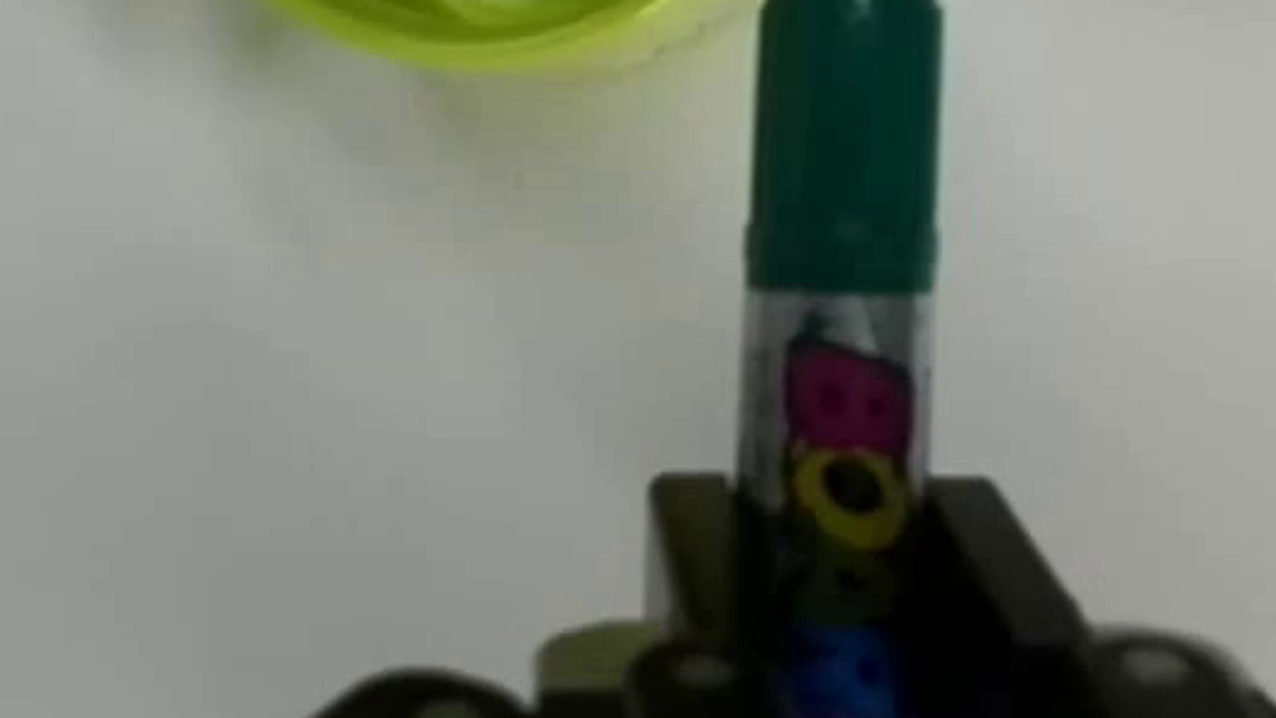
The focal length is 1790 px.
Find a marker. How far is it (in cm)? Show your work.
Pixel: (846, 91)
Edges: (743, 369), (925, 377)
Span in pixels = sqrt((925 - 743)^2 + (377 - 369)^2) = 182 px
True span: about 1.6 cm
Distance = focal length * true span / span in pixels = 1790 * 1.6 / 182 = 15.7 cm
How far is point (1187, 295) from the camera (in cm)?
29.4
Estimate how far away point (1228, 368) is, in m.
0.294
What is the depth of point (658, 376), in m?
0.314
